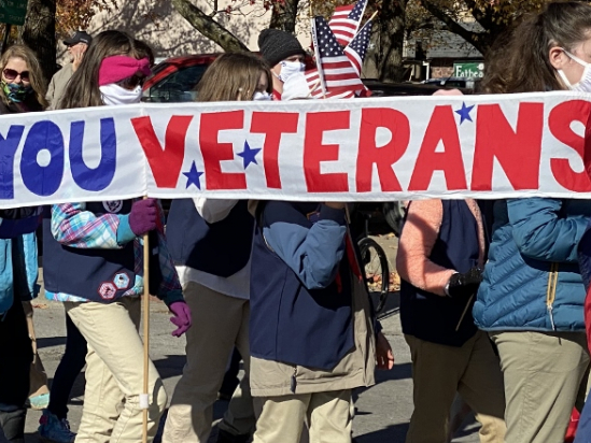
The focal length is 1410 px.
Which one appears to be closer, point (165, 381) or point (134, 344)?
point (134, 344)

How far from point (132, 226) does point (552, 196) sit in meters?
1.54

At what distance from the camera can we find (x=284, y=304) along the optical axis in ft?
15.7

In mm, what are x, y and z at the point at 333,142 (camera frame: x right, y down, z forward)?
(127, -270, 4821)

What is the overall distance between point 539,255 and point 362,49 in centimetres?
516

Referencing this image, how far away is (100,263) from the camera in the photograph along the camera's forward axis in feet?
17.0

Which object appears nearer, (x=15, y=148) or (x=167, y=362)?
(x=15, y=148)

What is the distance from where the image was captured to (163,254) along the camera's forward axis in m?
6.27

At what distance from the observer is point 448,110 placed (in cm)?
480

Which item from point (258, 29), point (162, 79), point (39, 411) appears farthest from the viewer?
point (258, 29)

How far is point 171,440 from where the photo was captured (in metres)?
6.09

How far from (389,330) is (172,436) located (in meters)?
4.75

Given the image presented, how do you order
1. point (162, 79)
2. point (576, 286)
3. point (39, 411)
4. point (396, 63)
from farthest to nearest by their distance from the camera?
1. point (396, 63)
2. point (162, 79)
3. point (39, 411)
4. point (576, 286)

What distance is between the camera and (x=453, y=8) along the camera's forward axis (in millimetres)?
28207

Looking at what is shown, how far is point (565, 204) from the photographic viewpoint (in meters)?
4.64

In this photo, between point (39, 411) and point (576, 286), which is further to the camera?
point (39, 411)

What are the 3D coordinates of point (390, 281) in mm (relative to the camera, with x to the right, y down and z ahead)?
(825, 521, 12556)

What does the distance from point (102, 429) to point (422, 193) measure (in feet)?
4.76

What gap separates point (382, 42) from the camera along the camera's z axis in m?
24.5

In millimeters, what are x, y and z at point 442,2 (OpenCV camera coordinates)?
(2846, -4240, 27443)

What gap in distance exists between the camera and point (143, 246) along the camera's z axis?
5.26 metres

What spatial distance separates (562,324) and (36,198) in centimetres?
198

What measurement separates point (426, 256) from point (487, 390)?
0.58 metres
